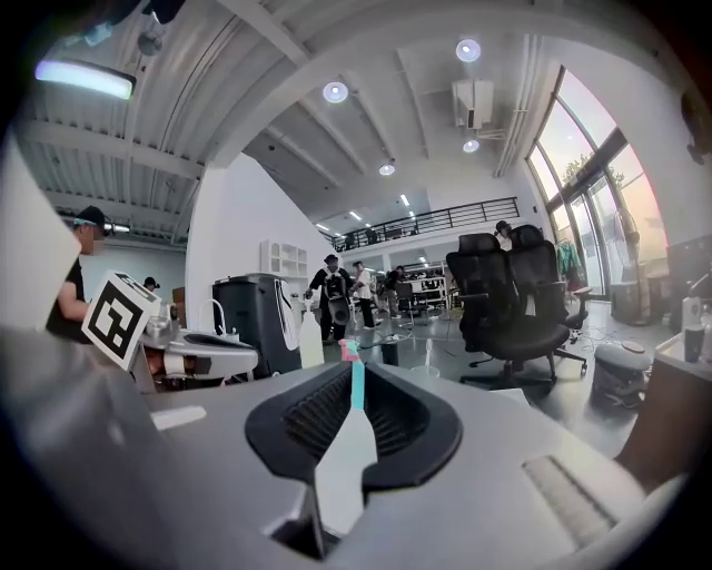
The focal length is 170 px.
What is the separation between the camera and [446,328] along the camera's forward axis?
9.102 feet

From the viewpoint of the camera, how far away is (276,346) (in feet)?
4.628

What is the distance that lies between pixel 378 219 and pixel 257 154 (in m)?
6.312

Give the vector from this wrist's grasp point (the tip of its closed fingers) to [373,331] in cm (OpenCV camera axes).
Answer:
(30.4, 97.7, 325.9)

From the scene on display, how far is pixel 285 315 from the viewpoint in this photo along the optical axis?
161.0 cm

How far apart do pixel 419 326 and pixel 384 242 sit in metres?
3.623

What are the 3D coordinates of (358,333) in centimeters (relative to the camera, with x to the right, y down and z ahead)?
(-0.1, 103.6, 323.7)

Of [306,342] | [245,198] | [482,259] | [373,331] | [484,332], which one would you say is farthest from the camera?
[373,331]

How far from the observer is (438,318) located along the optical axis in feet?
12.554

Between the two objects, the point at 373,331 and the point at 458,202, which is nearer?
the point at 373,331

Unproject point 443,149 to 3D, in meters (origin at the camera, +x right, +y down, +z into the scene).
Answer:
(3.033, -4.726, 4.732)

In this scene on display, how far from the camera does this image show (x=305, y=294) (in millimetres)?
3062

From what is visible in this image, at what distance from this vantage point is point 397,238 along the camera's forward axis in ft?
19.035

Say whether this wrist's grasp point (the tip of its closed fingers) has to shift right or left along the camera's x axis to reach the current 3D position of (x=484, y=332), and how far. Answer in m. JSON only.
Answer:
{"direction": "right", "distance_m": 0.695}

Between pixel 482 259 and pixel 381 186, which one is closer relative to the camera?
pixel 482 259

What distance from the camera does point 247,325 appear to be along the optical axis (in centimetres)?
125.1

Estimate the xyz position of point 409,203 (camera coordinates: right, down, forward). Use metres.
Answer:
(2.392, -3.659, 7.265)

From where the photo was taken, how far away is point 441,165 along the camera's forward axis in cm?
523.1

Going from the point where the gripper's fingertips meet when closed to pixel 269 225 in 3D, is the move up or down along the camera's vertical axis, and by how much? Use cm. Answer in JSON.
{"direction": "up", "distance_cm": 112.9}

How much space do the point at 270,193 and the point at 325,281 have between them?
2239 mm

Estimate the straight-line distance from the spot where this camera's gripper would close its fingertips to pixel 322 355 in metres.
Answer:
0.434

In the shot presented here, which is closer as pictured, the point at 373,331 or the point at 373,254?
the point at 373,331

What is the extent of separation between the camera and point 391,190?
6378 millimetres

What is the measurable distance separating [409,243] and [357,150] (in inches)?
153.76

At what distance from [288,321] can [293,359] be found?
401 mm

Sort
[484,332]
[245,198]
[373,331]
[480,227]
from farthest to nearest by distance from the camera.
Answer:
1. [480,227]
2. [373,331]
3. [245,198]
4. [484,332]

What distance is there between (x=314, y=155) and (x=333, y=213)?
275.7 centimetres
